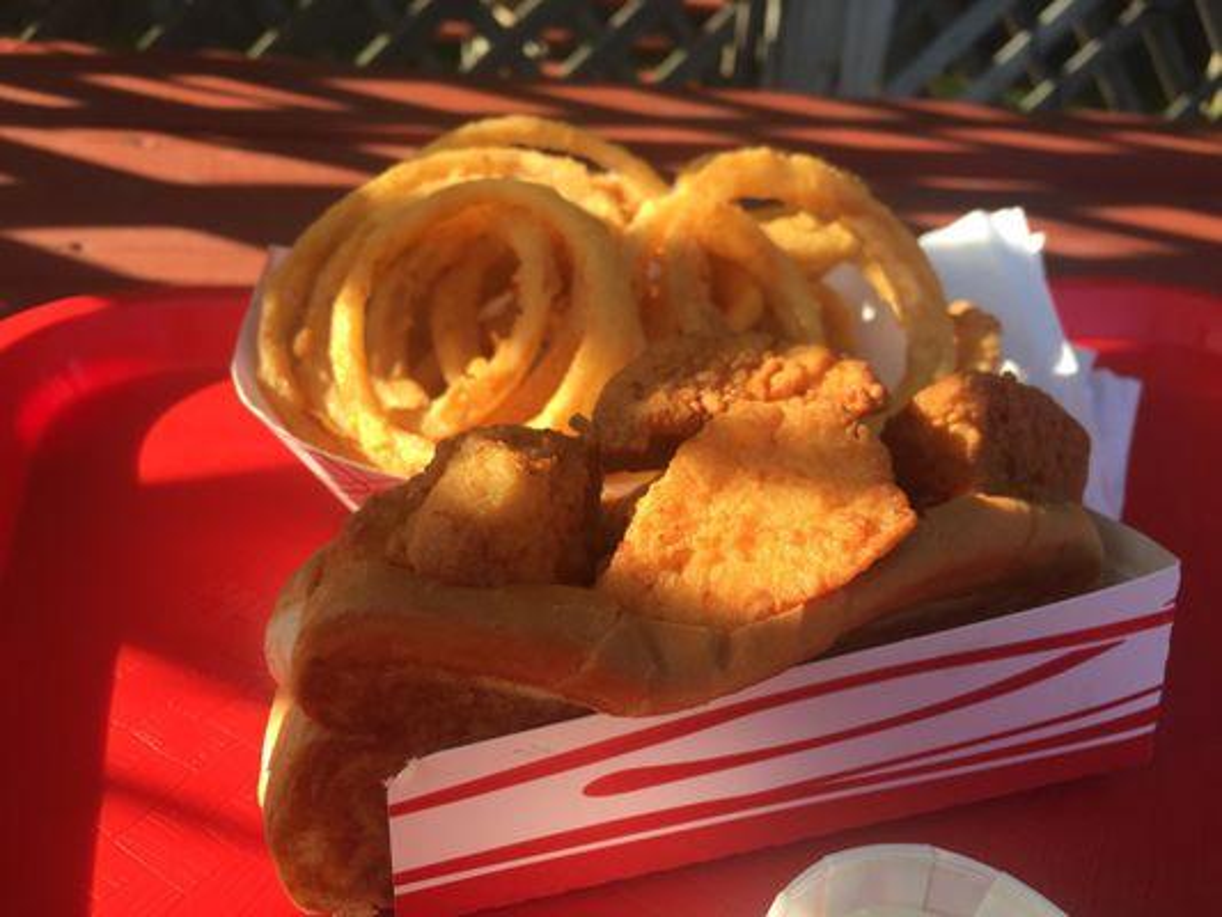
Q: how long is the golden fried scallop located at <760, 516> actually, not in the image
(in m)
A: 0.054 m.
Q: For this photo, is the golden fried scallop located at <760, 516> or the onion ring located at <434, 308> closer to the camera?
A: The golden fried scallop.
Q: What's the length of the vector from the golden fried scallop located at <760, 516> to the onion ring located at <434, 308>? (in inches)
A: 6.1 in.
